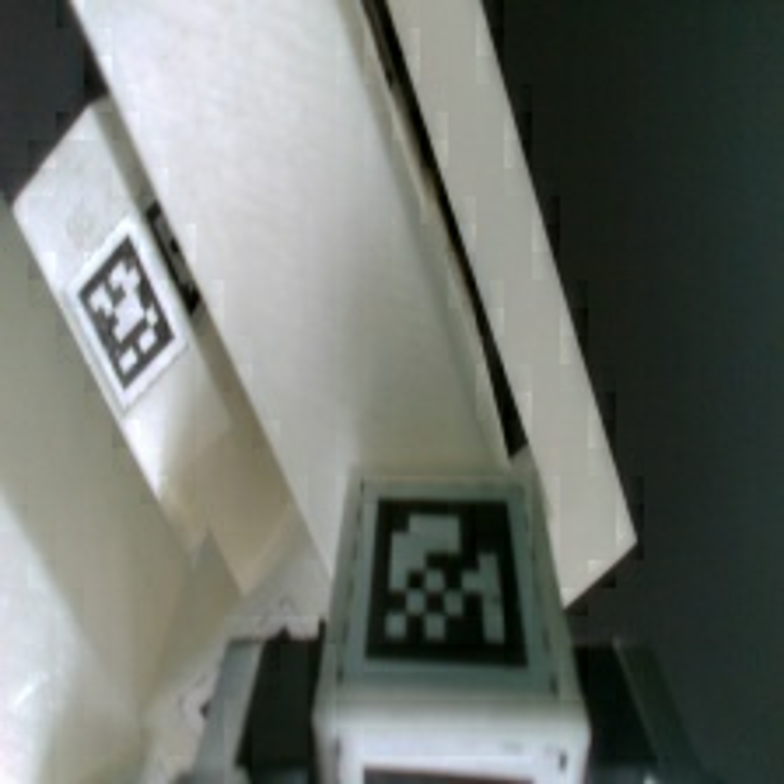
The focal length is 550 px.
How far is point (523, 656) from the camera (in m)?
0.065
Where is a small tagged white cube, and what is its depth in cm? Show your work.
Pixel: (446, 656)
Edge pixels: (330, 631), (565, 631)
Apparent span = 565 - 330 = 235 px
True span: about 2.8 cm
Depth = focal length * true span / apparent span = 550 * 2.8 / 235 = 6.6 cm
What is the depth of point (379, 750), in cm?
6.2
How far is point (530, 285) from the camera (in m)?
0.160
